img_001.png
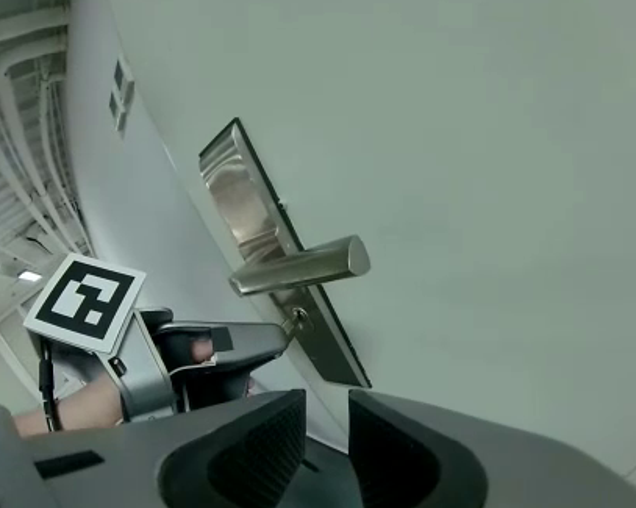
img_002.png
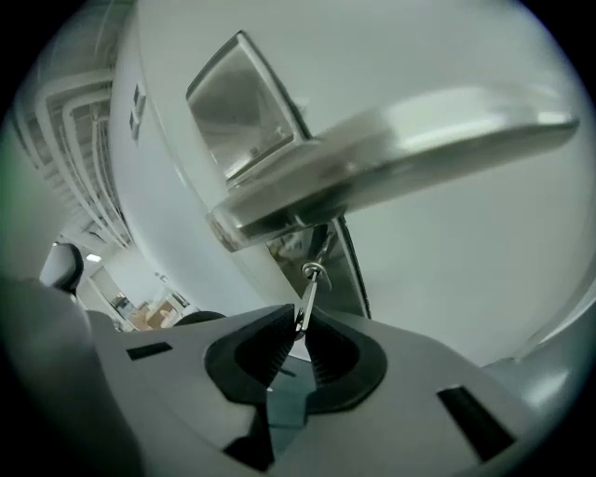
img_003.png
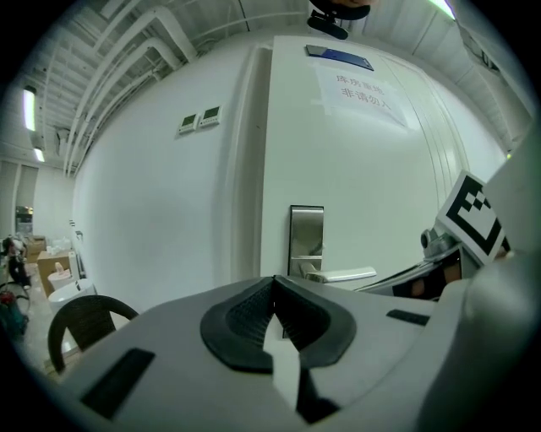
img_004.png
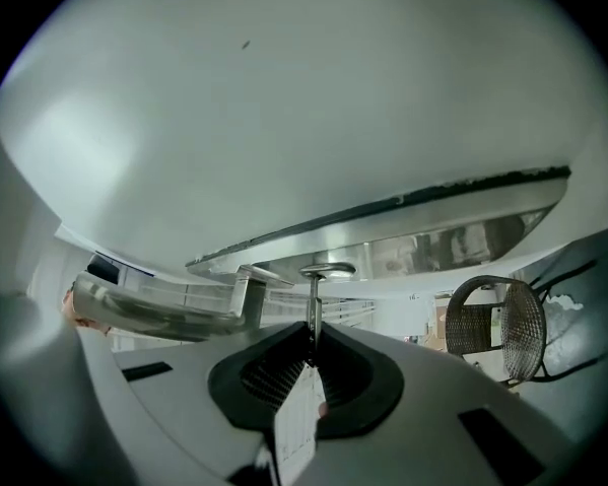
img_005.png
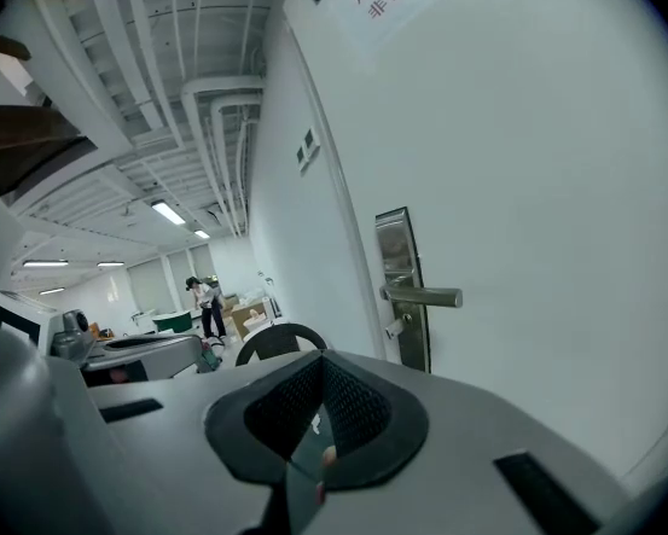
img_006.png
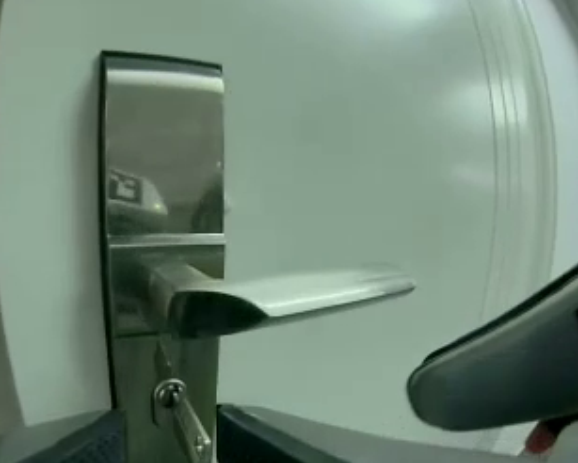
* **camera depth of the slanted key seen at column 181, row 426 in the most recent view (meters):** 0.140
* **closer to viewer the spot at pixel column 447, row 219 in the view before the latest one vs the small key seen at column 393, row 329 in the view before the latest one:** spot at pixel column 447, row 219 in the view before the latest one
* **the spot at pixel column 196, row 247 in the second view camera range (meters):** 0.388
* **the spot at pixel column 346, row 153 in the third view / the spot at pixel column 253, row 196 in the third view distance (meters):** 0.253
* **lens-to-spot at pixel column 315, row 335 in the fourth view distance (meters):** 0.093
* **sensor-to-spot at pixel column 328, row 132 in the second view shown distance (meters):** 0.071
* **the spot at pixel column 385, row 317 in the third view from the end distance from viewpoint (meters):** 3.951
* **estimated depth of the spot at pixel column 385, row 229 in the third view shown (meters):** 0.247
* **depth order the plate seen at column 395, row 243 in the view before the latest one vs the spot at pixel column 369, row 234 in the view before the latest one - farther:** spot at pixel column 369, row 234 in the view before the latest one
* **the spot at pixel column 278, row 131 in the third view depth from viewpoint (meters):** 0.270
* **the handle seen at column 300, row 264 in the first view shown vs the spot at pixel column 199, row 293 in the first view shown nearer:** handle seen at column 300, row 264 in the first view shown
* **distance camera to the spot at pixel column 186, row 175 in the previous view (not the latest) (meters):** 1.896
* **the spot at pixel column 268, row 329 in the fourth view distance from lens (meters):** 0.089
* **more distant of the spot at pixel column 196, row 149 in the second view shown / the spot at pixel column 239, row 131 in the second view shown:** spot at pixel column 196, row 149 in the second view shown
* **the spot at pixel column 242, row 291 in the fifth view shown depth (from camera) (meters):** 4.508
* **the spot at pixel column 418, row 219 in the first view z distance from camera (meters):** 0.156
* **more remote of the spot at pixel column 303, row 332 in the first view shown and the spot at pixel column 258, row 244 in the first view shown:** spot at pixel column 303, row 332 in the first view shown
